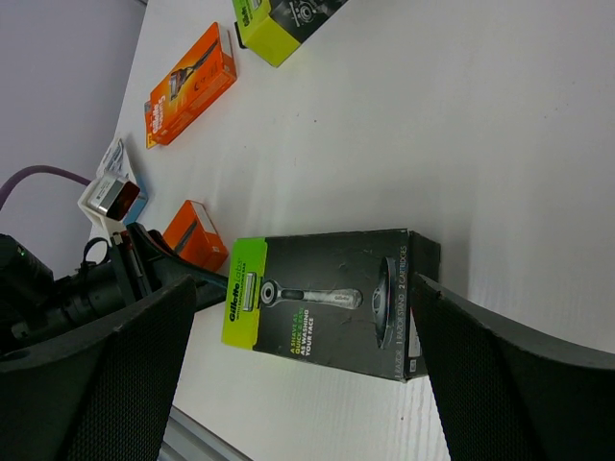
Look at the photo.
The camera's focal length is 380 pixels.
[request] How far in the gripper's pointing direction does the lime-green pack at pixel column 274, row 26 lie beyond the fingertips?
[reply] 353 millimetres
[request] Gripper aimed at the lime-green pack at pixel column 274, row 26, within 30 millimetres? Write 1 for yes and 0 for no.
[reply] 0
